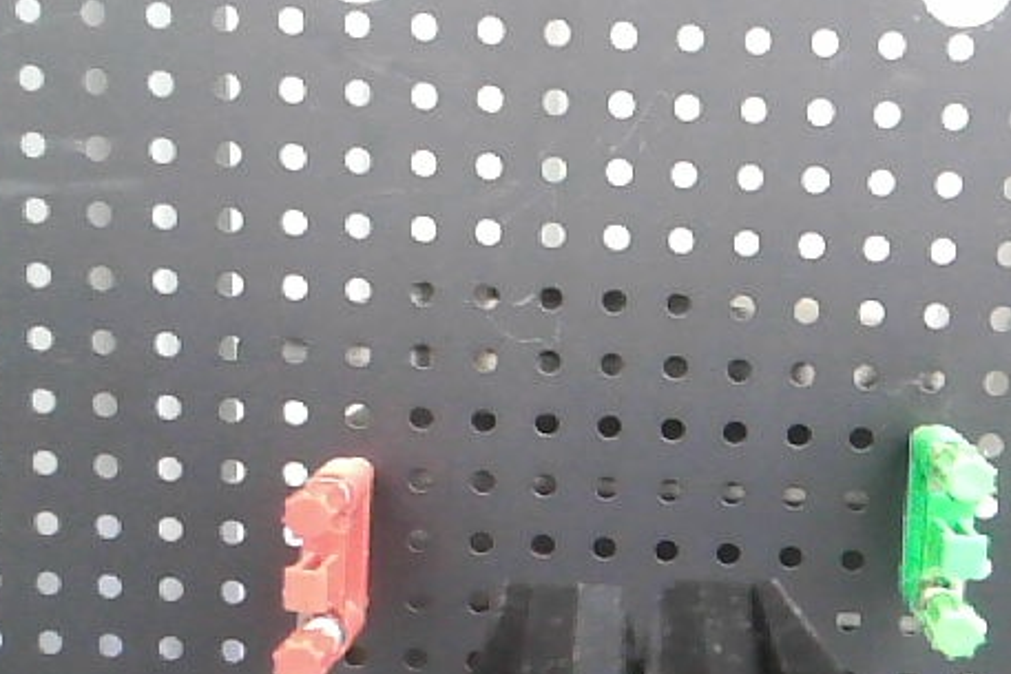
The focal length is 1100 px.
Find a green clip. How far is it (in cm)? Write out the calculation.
Pixel: (952, 478)
Endpoints: (940, 650), (955, 431)
Apparent size = sqrt((955 - 940)^2 + (650 - 431)^2) = 220 px
True size: about 5.4 cm
Distance from the camera = focal length * true size / apparent size = 1100 * 5.4 / 220 = 27.0 cm
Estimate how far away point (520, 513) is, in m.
0.287
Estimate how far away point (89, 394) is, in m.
0.283
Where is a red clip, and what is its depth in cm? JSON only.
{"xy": [326, 584], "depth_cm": 25.3}
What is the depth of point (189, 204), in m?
0.277
